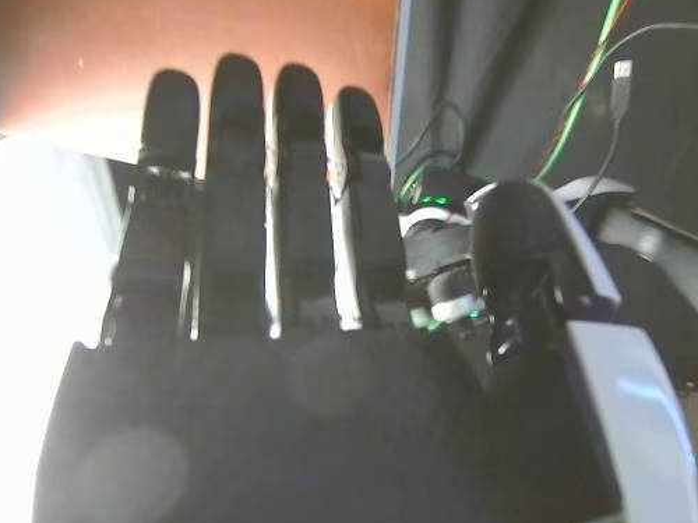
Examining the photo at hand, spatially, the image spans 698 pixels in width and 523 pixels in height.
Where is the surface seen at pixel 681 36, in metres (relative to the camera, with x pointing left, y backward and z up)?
(-0.559, -0.690, 0.381)

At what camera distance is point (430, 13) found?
674 mm

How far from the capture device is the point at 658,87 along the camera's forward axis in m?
0.741

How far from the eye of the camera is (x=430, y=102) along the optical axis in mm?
759

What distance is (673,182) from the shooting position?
848 millimetres

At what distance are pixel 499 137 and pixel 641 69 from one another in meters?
0.269

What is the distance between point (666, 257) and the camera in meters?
0.475

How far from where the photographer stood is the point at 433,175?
42.0cm

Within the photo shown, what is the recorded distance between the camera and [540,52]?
0.693 metres

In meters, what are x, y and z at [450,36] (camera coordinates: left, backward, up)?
(-0.158, -0.692, 0.353)

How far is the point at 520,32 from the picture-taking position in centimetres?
67.9

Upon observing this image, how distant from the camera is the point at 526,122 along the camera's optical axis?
76.8 cm

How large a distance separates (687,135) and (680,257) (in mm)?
497

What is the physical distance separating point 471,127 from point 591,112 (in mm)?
210

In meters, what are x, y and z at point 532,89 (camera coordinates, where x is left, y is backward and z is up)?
(-0.310, -0.733, 0.291)
